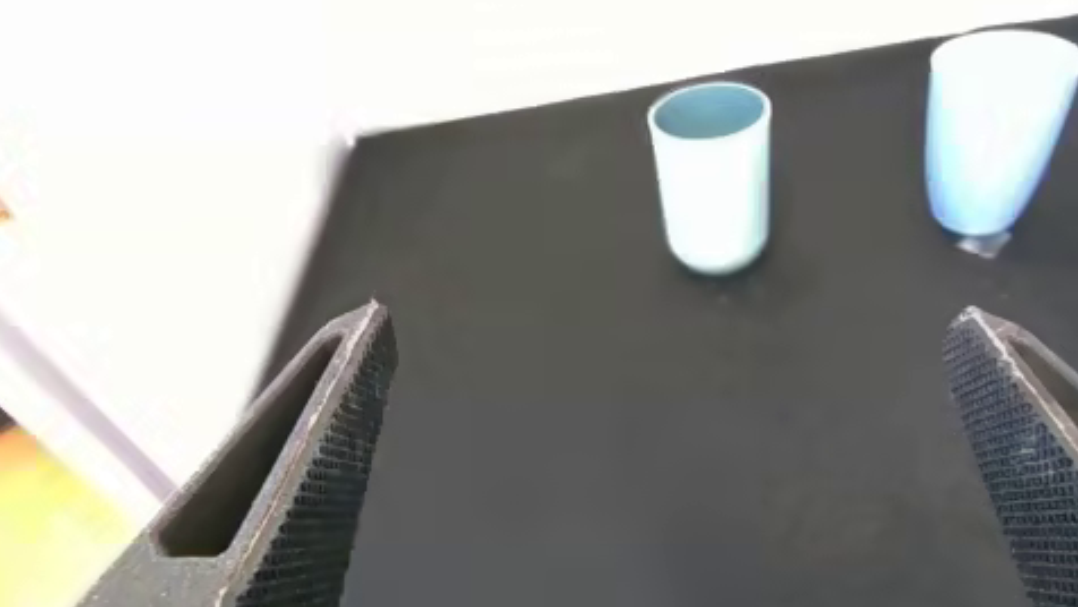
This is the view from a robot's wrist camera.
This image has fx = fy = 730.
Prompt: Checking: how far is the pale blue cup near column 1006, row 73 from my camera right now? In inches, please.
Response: ~16.9 inches

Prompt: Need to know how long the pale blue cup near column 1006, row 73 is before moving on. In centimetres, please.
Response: ~11.7 centimetres

